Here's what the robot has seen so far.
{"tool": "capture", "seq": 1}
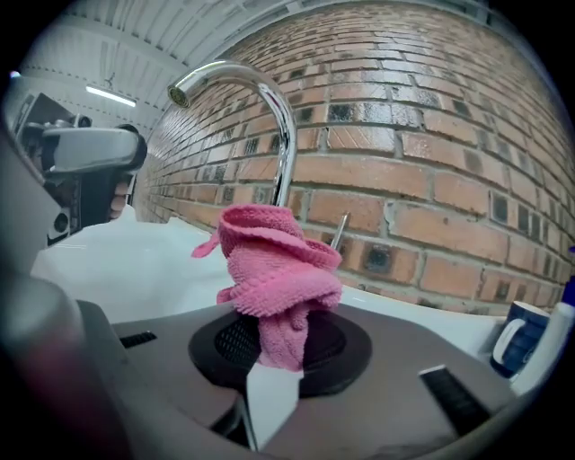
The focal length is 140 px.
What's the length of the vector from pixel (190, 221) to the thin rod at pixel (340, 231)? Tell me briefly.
approx 18.0in

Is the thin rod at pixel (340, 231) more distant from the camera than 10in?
no

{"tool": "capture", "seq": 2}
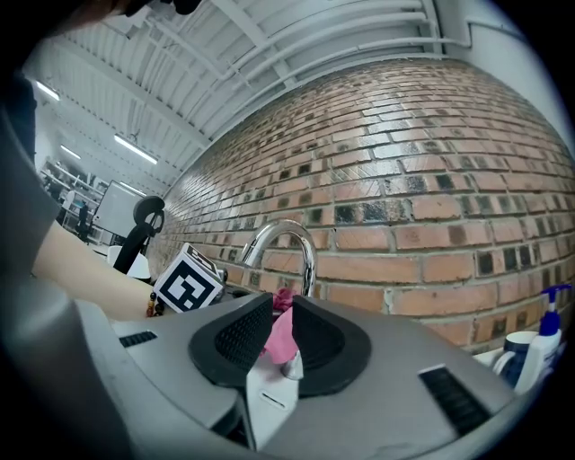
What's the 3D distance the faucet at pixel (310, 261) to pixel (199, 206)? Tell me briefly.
Just about 36.4in.

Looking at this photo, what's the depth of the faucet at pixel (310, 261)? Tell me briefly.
Maybe 8.7in.

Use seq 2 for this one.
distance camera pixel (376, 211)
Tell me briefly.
10.4in.

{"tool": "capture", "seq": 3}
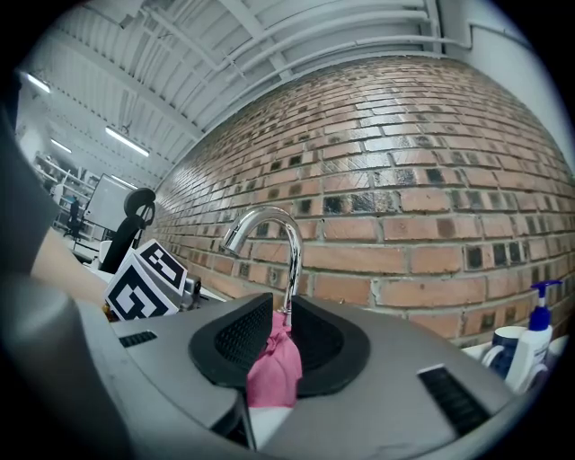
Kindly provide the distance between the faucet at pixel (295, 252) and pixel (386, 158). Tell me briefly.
12.9in

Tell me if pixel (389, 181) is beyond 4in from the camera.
yes

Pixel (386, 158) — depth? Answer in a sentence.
The depth is 10.7in.

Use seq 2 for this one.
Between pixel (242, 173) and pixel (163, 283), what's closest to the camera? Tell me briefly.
Pixel (163, 283), by the look of it.

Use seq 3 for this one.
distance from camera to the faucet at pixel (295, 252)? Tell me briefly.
About 8.9in from the camera.

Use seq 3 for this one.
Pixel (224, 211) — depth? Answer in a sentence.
The depth is 20.8in.

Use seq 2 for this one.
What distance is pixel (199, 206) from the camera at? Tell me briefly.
Depth: 33.5in.

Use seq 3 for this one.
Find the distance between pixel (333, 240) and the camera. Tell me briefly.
Close to 11.2in.

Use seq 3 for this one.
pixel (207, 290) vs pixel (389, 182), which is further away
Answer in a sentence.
Pixel (207, 290) is the farther one.

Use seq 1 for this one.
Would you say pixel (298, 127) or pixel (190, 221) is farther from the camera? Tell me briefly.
pixel (190, 221)

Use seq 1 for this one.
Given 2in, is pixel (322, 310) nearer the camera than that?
no

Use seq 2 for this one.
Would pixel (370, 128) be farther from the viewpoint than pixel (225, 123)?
no

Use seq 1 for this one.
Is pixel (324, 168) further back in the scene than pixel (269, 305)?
yes

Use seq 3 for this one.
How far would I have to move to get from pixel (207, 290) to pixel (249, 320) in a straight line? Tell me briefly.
About 18.4in.

